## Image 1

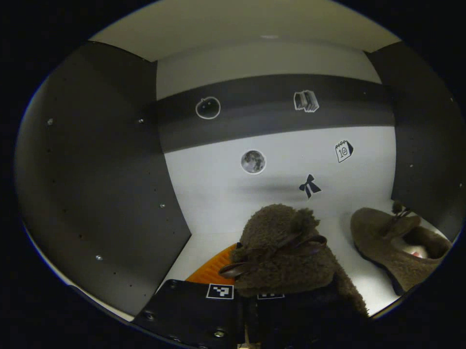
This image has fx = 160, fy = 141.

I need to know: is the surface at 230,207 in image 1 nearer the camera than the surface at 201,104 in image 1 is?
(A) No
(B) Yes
(A)
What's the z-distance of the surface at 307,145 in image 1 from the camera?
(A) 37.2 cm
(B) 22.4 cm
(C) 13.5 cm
(B)
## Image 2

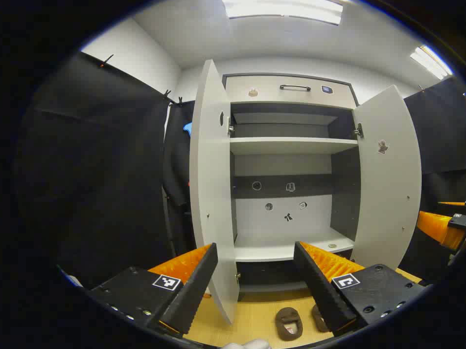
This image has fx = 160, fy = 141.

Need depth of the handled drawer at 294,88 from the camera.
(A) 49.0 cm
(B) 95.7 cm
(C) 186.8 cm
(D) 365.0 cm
(A)
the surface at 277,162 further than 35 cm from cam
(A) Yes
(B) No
(A)
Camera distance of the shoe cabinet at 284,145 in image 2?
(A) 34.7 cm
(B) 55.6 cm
(B)
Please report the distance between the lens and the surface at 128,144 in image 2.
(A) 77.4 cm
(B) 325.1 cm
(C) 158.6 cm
(A)
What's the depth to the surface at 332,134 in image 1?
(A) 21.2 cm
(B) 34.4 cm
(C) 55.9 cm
(A)
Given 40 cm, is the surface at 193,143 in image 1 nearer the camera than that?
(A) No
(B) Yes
(B)
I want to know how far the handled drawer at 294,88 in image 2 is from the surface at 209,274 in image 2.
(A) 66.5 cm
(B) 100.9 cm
(A)
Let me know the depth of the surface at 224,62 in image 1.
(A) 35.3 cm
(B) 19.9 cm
(B)
